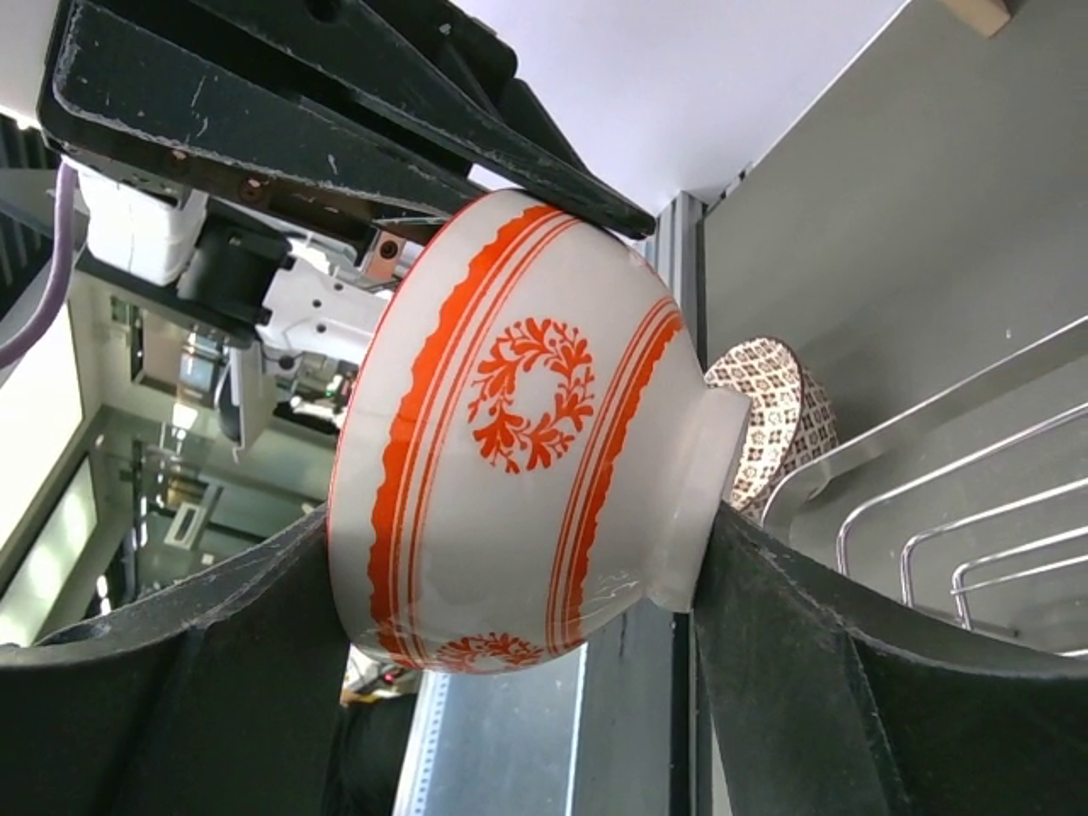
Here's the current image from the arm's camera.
Question: For someone standing in front of the camera and facing it, is the dish rack at column 1037, row 556 to their right or left?
Answer: Left.

Question: Which half, top or bottom, does the dish rack at column 1037, row 556 occupy after the frame is given a three-quarter turn anticlockwise?
Answer: Bottom.

